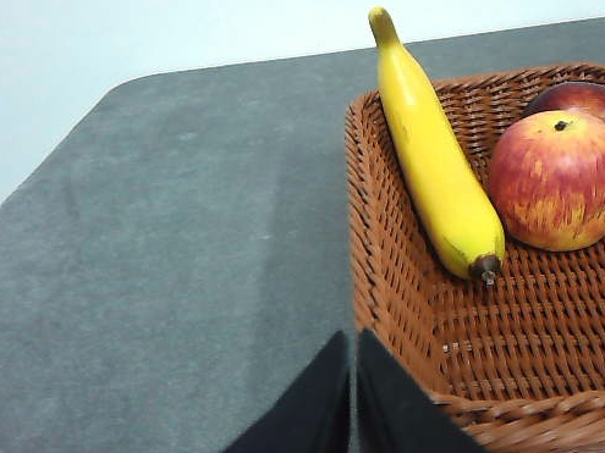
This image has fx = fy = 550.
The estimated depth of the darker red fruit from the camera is 32.8 cm.
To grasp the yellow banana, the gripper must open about 3.8 cm.
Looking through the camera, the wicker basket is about 26.4 cm away.
